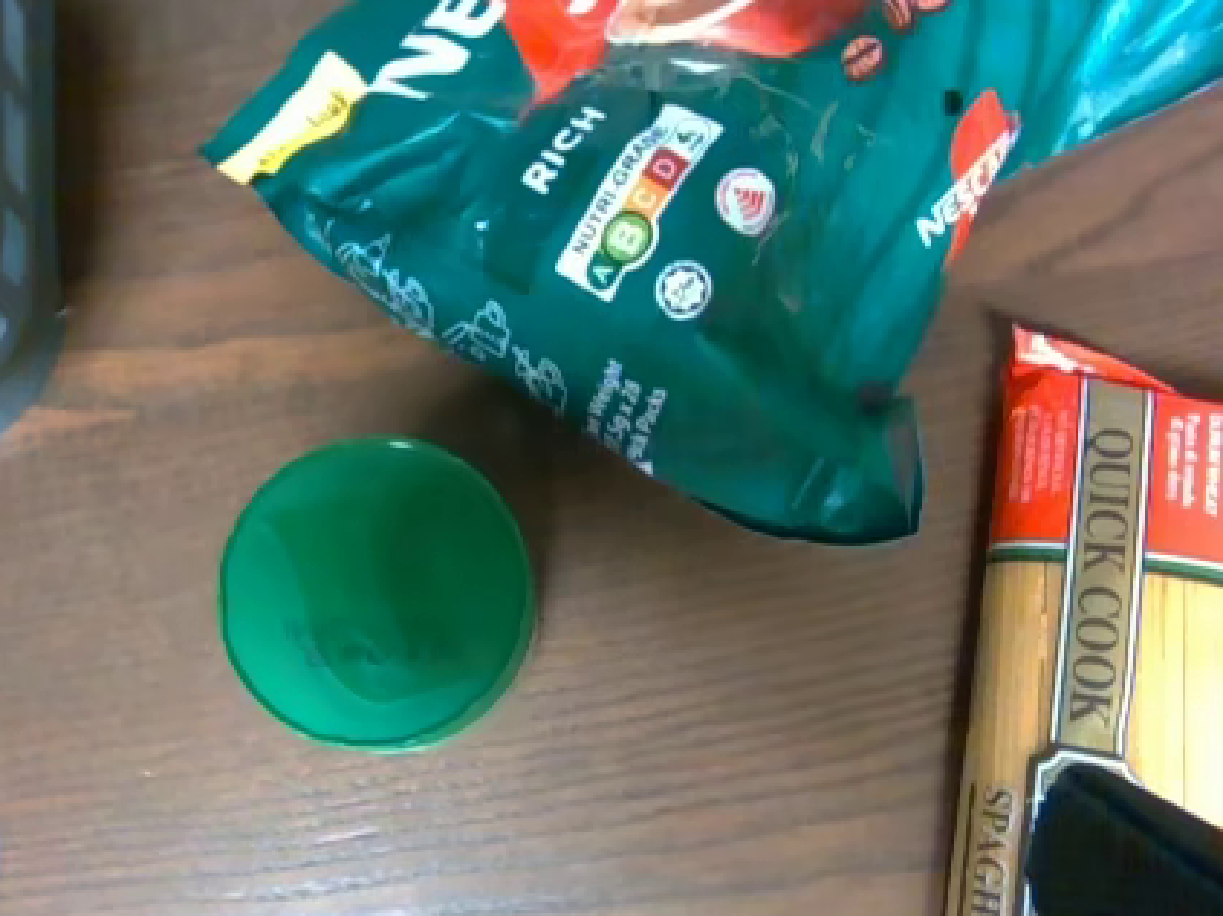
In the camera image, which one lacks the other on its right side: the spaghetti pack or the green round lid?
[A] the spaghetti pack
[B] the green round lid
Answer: [A] the spaghetti pack
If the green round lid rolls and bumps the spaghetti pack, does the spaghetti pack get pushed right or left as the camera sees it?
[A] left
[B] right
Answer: [B] right
